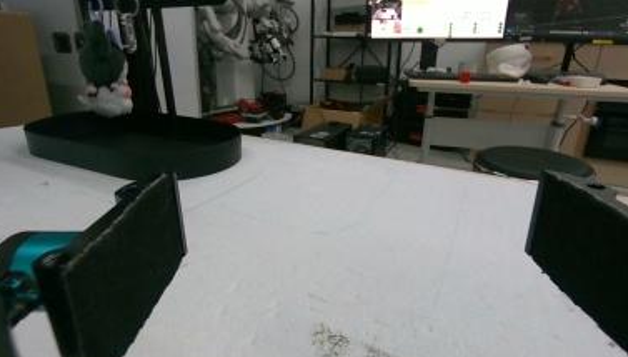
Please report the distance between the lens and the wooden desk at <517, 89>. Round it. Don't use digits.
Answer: One hundred twenty-three centimetres.
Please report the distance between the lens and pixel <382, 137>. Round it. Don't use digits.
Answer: One hundred eighty-nine centimetres.
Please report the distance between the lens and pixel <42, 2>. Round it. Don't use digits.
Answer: One hundred ninety-six centimetres.
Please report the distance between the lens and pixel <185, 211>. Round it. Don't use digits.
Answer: Thirty centimetres.
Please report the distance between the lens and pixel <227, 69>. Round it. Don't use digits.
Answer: Three hundred centimetres.
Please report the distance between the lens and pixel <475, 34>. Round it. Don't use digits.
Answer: One hundred fifty-four centimetres.
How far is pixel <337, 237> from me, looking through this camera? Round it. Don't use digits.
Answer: Twenty-six centimetres.
